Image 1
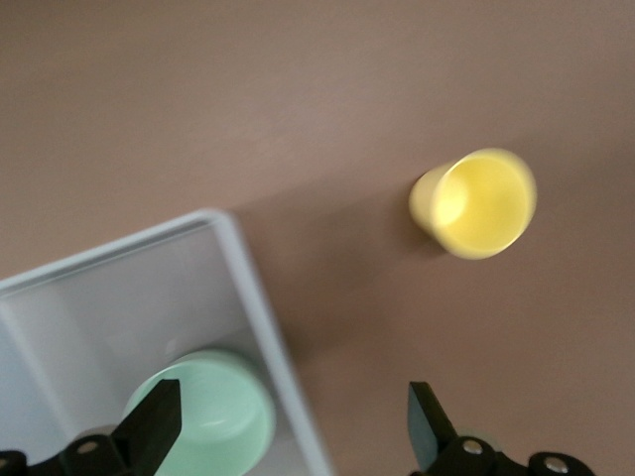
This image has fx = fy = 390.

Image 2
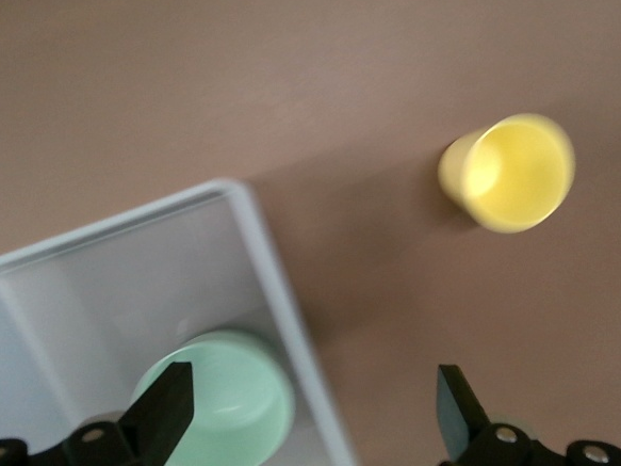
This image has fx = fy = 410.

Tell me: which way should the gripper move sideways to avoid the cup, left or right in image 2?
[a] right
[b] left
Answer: [b] left
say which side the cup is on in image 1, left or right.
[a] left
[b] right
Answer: [b] right
